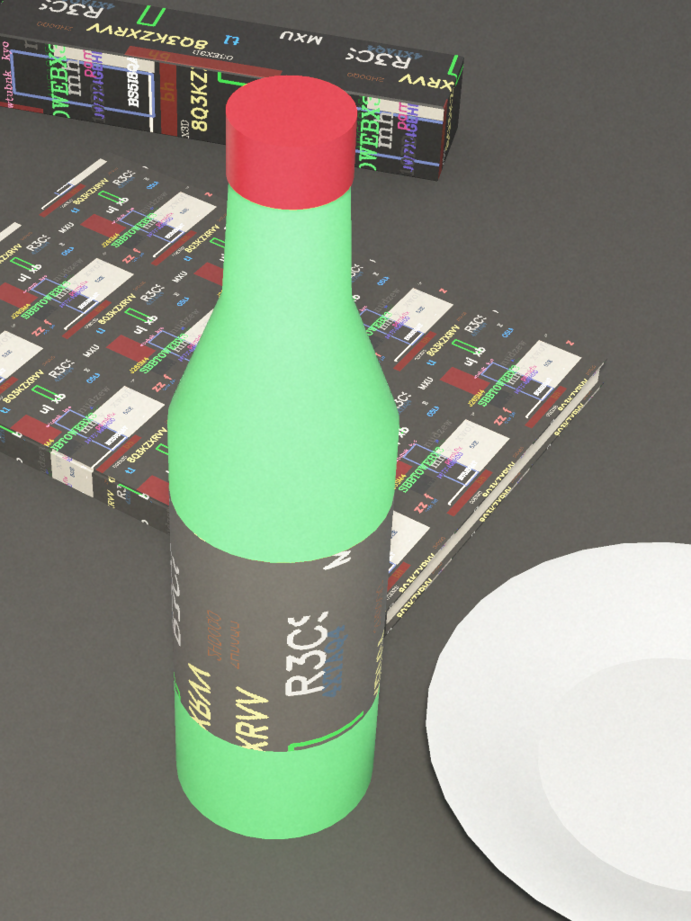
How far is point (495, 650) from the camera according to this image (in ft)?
2.074

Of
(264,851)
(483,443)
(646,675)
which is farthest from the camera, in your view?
(483,443)

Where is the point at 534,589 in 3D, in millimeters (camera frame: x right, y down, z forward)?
(61, 41, 648)

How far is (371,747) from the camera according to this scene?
598 millimetres

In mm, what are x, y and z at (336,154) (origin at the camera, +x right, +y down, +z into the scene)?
(-2, -69, 457)

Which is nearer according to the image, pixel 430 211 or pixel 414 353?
pixel 414 353

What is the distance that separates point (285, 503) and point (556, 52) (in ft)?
1.588

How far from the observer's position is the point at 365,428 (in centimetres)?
50.6

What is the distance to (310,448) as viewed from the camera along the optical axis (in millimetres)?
498

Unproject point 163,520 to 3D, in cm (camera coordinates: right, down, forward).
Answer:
(-6.2, 2.0, 68.4)

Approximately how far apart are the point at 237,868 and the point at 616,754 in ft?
0.400

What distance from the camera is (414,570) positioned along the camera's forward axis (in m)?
0.661

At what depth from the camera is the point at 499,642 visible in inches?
24.98

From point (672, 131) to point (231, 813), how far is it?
0.423 m

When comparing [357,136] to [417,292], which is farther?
[357,136]

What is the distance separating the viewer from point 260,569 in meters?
0.520

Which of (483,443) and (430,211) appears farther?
(430,211)

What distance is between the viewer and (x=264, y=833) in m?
0.593

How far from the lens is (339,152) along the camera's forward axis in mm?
458

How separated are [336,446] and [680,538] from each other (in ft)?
0.753

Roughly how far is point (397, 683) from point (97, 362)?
175 mm

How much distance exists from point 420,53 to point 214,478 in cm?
39.7

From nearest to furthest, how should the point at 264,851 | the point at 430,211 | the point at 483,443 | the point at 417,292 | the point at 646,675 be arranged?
the point at 264,851 → the point at 646,675 → the point at 483,443 → the point at 417,292 → the point at 430,211
